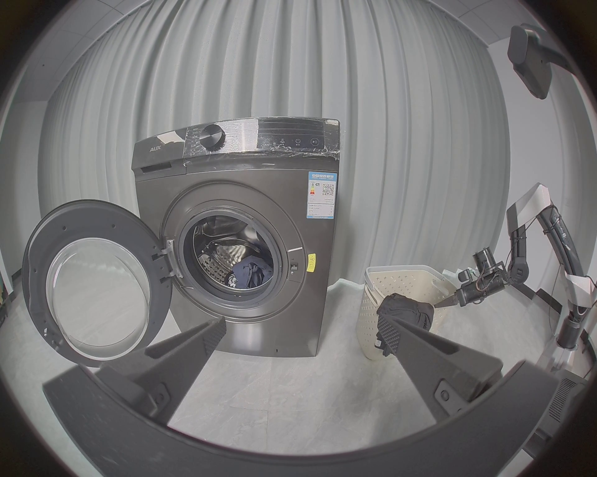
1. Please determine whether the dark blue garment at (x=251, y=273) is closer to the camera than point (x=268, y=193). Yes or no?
No
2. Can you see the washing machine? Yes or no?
Yes
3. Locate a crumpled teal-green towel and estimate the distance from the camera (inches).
Crumpled teal-green towel not visible
